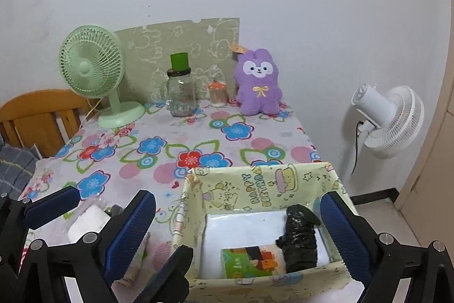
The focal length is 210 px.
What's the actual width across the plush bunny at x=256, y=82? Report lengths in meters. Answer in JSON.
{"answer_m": 0.122}
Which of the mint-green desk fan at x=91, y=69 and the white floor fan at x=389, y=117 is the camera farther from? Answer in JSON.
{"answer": "white floor fan"}
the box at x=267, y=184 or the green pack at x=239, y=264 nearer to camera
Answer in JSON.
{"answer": "green pack"}
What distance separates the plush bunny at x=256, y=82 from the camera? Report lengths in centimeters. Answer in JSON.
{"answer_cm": 60.9}
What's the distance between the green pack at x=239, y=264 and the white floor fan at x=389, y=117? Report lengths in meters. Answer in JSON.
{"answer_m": 0.676}
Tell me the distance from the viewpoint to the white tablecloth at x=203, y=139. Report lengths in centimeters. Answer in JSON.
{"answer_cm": 51.8}
